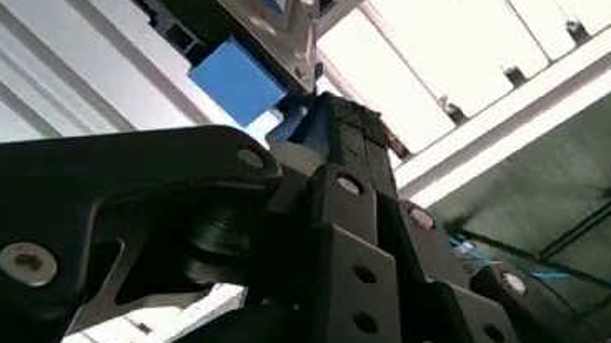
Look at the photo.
Question: How wide is the blue block seen at (230,75) where the fingers would close on it? Round it.
Answer: 1 inch

Question: How far from the camera would you say the blue block seen at (230,75) is?
(A) 2 inches
(B) 8 inches
(C) 16 inches
(D) 4 inches
Answer: (B) 8 inches

